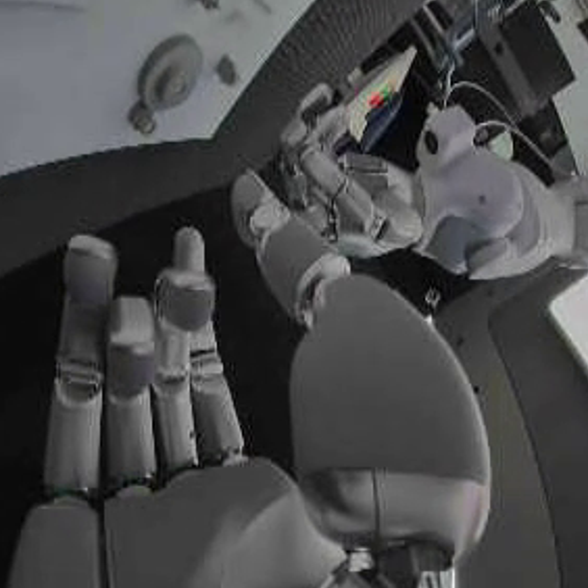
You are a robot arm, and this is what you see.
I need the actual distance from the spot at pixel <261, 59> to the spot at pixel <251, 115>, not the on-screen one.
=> 11.8 centimeters
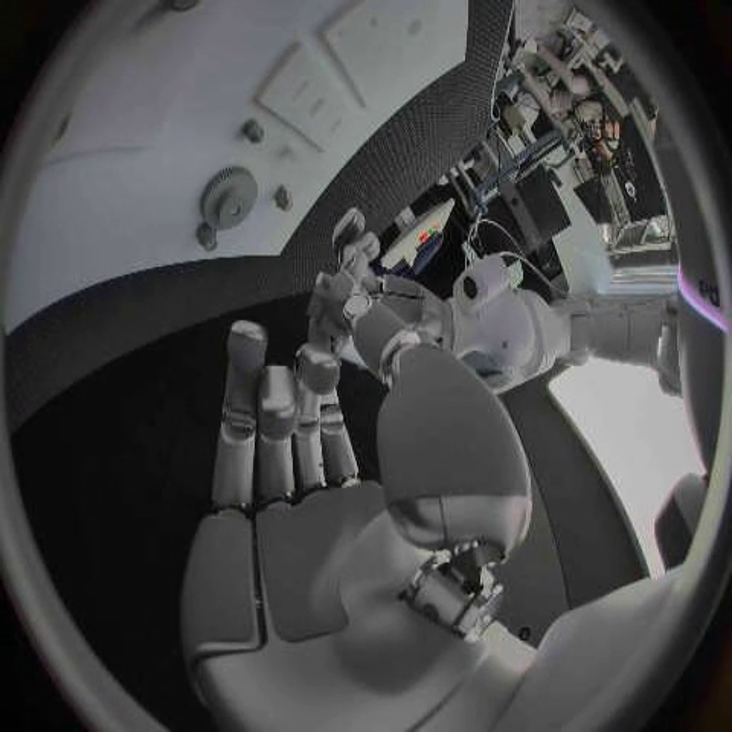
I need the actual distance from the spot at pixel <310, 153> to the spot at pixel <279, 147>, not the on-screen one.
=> 4.5 centimeters
